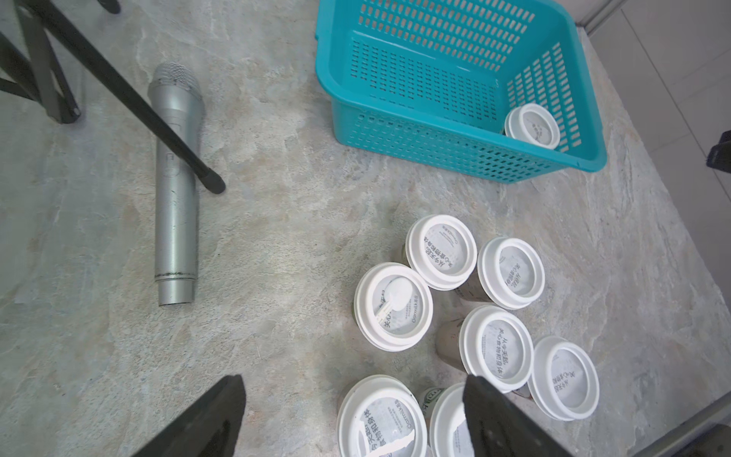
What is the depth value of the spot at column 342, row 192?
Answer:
around 0.316 m
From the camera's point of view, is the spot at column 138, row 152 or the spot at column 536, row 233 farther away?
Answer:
the spot at column 536, row 233
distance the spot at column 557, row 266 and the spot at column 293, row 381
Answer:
around 0.386 m
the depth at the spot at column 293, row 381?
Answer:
around 0.247 m
